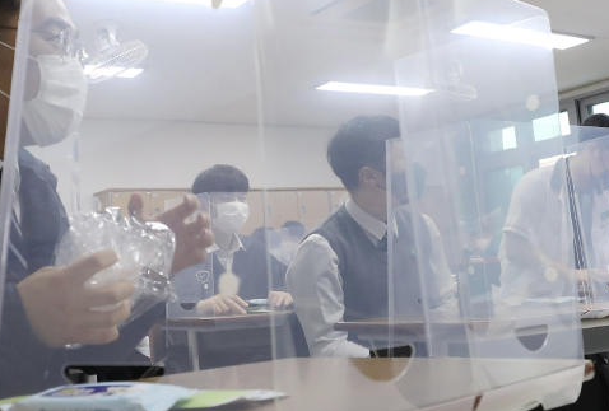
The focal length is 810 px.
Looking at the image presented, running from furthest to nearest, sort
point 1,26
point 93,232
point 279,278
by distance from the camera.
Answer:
point 1,26
point 93,232
point 279,278

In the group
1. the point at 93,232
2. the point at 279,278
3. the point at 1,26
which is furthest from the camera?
the point at 1,26

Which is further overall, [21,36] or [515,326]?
[515,326]

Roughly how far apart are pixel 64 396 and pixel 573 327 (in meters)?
0.74

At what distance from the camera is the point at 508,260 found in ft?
3.69

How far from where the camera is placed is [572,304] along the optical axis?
1.21m

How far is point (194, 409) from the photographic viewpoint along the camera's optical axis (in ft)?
2.45

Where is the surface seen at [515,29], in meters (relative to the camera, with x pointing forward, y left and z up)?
(1.18, -0.31, 0.26)

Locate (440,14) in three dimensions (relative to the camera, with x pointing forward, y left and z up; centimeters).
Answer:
(101, -17, 24)

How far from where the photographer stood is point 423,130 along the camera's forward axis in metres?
0.98

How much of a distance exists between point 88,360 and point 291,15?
1.42 ft

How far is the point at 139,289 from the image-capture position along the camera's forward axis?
89cm

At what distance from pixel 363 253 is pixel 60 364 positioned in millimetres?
362

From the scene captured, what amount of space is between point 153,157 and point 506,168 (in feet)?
1.68

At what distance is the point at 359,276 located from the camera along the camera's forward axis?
971mm

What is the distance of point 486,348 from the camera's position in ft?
3.39

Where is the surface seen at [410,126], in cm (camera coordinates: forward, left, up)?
(96, -13, 9)

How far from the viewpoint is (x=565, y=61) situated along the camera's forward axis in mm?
7081

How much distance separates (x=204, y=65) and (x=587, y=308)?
1434mm

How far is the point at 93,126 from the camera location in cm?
89

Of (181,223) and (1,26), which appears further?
(1,26)

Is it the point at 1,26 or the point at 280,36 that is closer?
the point at 280,36

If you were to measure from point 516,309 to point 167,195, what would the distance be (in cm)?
52
